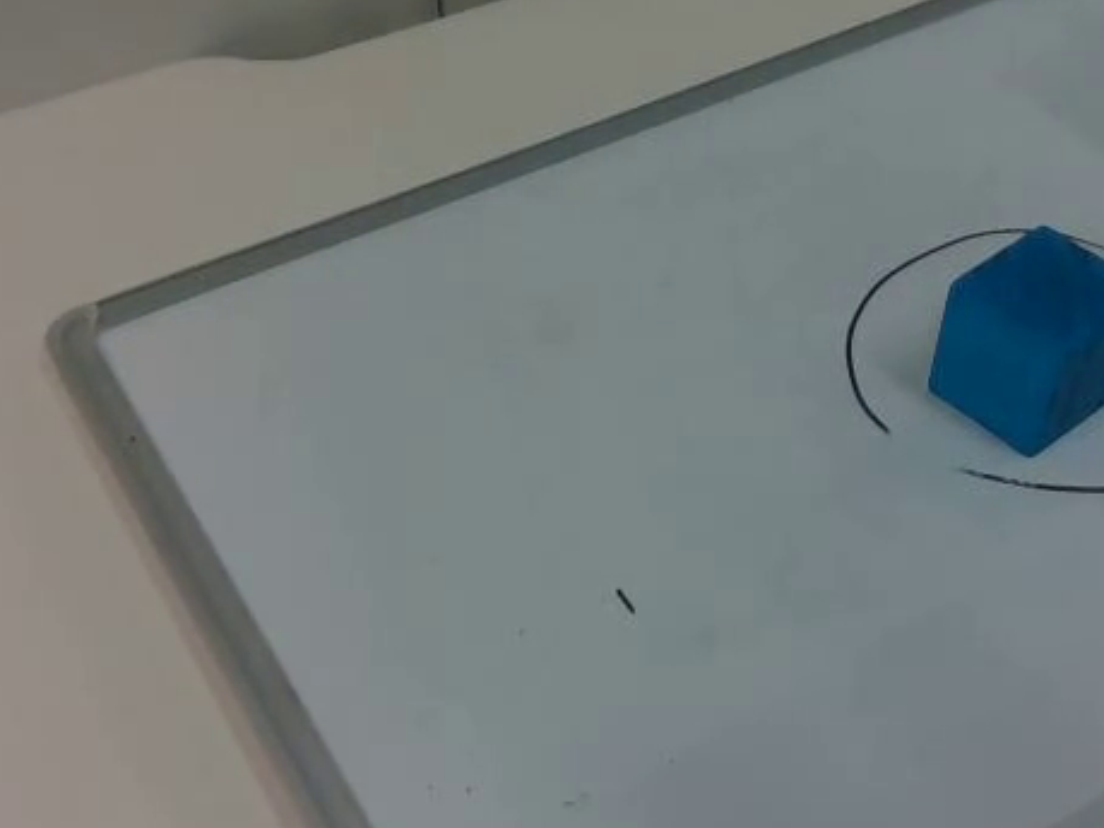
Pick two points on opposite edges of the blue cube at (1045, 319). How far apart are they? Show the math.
Physical size: about 7.0 cm
Edges: (981, 427), (1089, 248)
Size in the image = sqrt((1089 - 981)^2 + (427 - 248)^2) = 209 px
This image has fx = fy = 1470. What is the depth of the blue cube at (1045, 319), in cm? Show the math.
Depth = focal length * physical size / size in the image = 1470 * 7.0 / 209 = 49.2 cm
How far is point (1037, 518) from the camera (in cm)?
50.5
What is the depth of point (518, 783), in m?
0.439
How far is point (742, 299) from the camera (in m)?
0.579
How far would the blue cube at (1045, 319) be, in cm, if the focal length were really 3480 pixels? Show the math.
Depth = focal length * physical size / size in the image = 3480 * 7.0 / 209 = 116.6 cm
